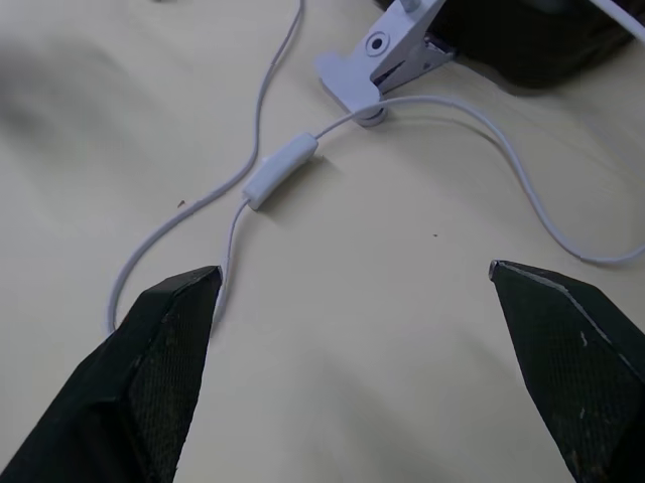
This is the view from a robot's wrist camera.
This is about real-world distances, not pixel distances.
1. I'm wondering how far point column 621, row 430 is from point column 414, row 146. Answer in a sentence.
The straight-line distance between point column 414, row 146 and point column 621, row 430 is 233 mm.
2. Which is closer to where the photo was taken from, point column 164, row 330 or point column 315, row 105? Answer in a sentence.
Comparing point column 164, row 330 and point column 315, row 105, the smaller distance from the camera belongs to point column 164, row 330.
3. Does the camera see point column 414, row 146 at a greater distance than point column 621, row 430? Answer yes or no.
yes
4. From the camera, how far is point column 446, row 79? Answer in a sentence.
In this image, the depth of point column 446, row 79 is roughly 300 mm.
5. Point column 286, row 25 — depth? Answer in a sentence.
The z-distance from the camera to point column 286, row 25 is 342 mm.
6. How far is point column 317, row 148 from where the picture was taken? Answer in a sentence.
Seen from the camera, point column 317, row 148 lies at a depth of 277 mm.
